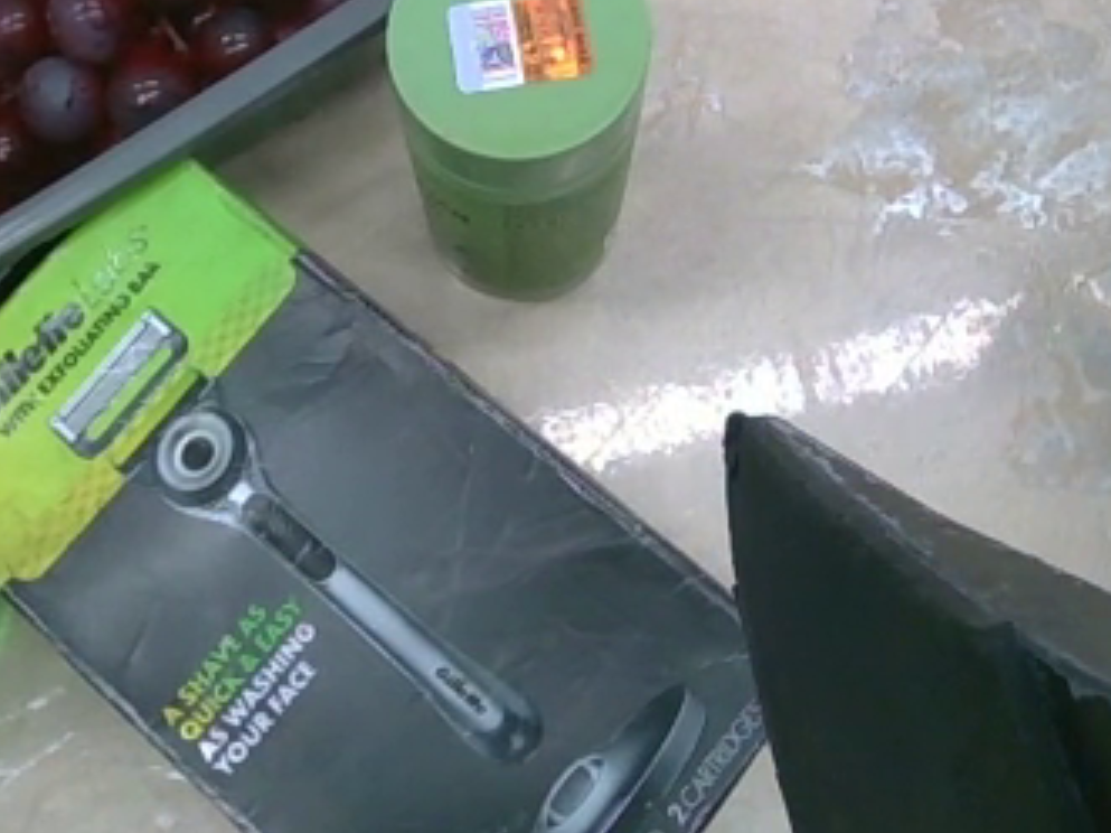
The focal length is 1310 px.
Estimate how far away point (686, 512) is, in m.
0.317
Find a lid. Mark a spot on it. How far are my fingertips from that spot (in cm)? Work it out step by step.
Where the fingertips would meet: at (338, 442), depth ~ 14.8 cm
Lid: at (518, 21), depth ~ 24.3 cm
Ahead = object depth - fingertip depth = 24.3 - 14.8 = 9.5 cm
Right of the fingertips ~ 2.8 cm
Down from the fingertips ~ -6.2 cm
Distance = sqrt(ahead**2 + right**2 + down**2) = sqrt(9.5**2 + 2.8**2 + (-6.2)**2) = 11.7 cm
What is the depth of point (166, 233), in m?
0.295
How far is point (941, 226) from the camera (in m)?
0.331
